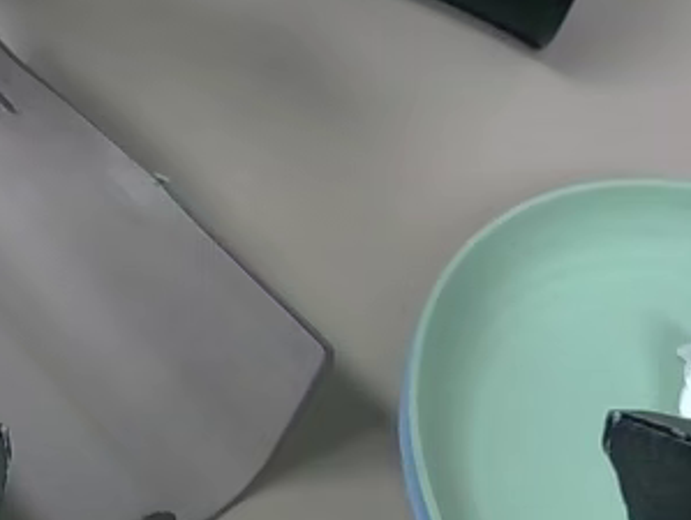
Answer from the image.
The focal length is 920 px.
Q1. Which one's further back, the spot at pixel (398, 463) or the spot at pixel (165, 169)?
A1. The spot at pixel (165, 169).

Q2. What is the distance between the mint green plate at pixel (585, 354) and the spot at pixel (541, 456), measured point to point?
A2. 37 millimeters.

Q3. For this image, determine the depth of the mint green plate at pixel (585, 354).
A3. 251 millimeters.

Q4. Which has the larger distance to the camera, the spot at pixel (541, 456) or the spot at pixel (530, 100)?
A4. The spot at pixel (530, 100).

Q5. Is the spot at pixel (77, 451) nearer the camera than the spot at pixel (495, 336) is?
A5. Yes.

Q6. Checking: how far is the spot at pixel (33, 264) from my camera right now?
A6. 243 millimeters.

